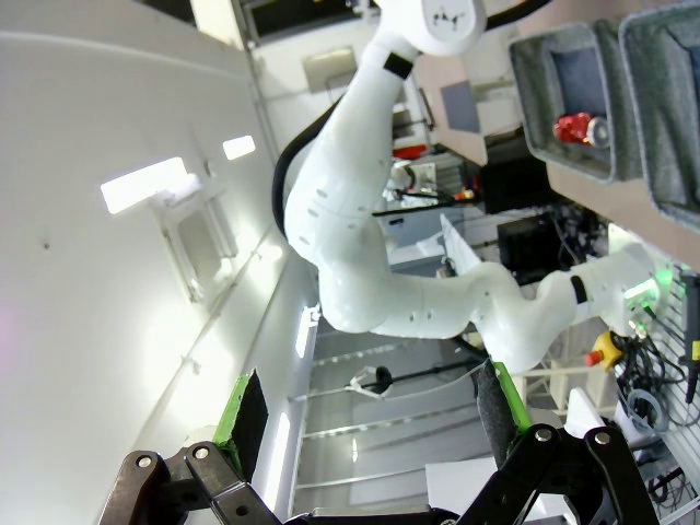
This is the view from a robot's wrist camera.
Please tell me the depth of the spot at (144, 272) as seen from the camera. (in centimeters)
214.3 centimeters
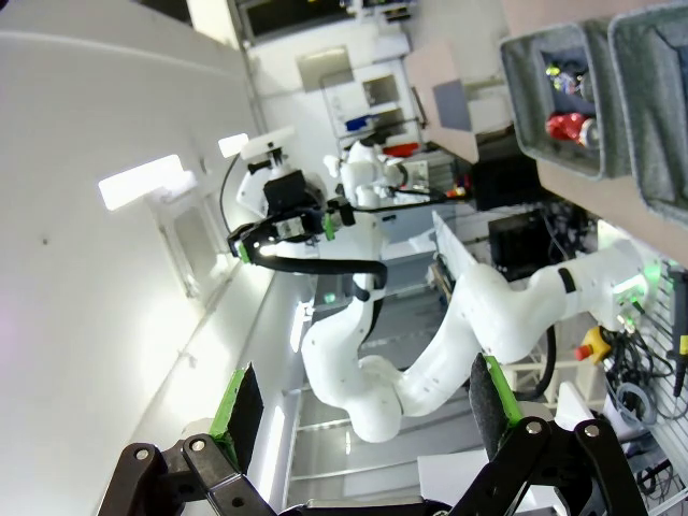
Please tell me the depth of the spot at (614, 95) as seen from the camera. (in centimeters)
38.2 centimeters
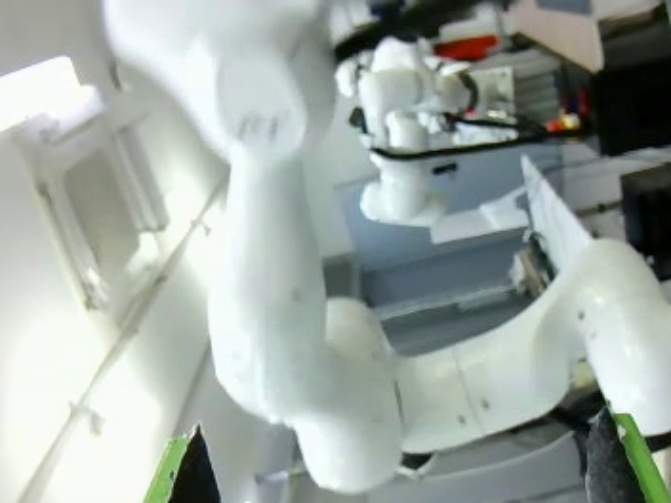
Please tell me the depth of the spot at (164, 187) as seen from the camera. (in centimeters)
364.2 centimeters
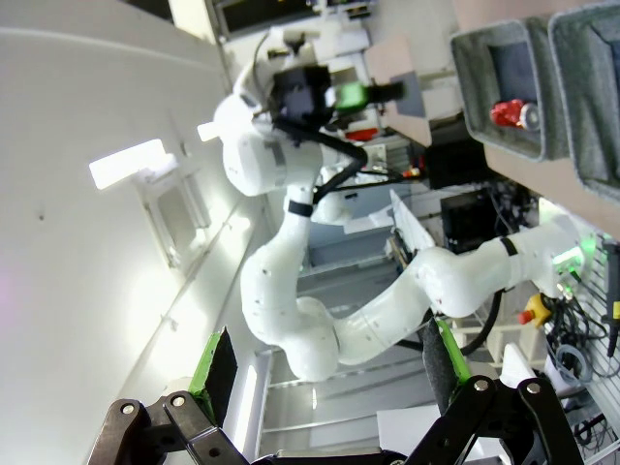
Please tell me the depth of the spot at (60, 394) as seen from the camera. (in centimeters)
124.9 centimeters
